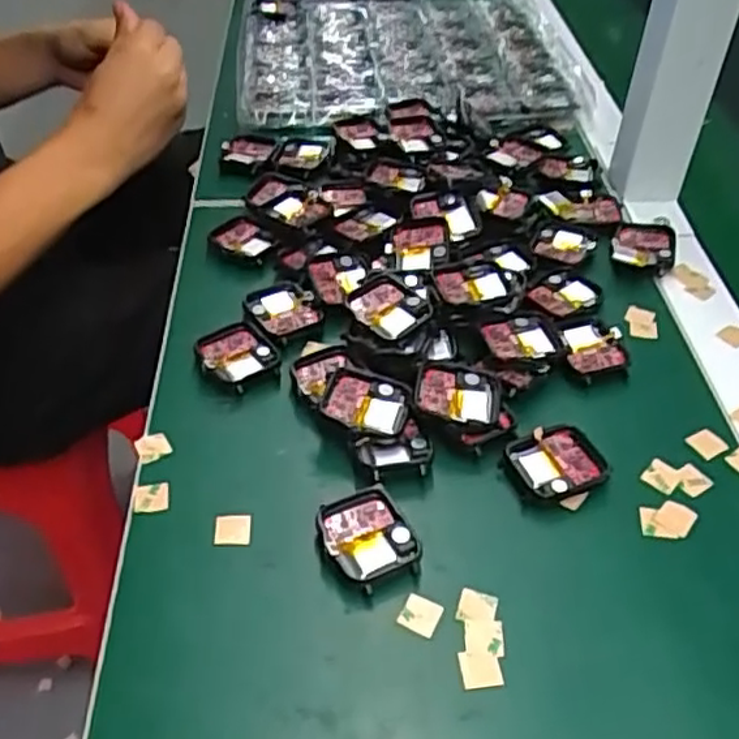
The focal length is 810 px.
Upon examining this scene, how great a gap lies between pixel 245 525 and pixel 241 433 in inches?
2.20

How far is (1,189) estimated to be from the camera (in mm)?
545

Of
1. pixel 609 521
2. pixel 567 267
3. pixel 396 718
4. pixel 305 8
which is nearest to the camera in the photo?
pixel 396 718

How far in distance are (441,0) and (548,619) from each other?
0.647 m

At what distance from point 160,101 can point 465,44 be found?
0.922 ft

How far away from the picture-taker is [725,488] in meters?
0.388

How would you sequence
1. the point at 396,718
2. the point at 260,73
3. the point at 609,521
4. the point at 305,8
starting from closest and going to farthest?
1. the point at 396,718
2. the point at 609,521
3. the point at 260,73
4. the point at 305,8

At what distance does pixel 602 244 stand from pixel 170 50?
1.145ft

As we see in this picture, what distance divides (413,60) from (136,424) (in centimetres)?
74.4

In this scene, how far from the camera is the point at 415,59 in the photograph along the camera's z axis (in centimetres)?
70.2

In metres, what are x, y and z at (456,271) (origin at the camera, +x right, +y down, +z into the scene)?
(0.050, -0.056, 0.462)

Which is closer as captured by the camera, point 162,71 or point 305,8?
point 162,71

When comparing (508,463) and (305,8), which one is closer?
(508,463)

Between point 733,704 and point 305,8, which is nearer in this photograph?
point 733,704

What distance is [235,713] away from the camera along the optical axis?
1.015 ft

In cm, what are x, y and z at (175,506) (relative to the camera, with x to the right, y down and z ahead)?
(-9.0, 6.4, 37.8)

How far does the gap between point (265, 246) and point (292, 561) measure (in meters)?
0.223

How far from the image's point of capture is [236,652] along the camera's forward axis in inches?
12.91

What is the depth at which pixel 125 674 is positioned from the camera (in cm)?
31.9

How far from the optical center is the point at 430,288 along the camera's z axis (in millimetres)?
463

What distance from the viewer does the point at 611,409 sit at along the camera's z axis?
42.0cm

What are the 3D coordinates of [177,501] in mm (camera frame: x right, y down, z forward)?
(-90, 61, 379)

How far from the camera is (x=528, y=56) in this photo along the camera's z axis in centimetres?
70.8
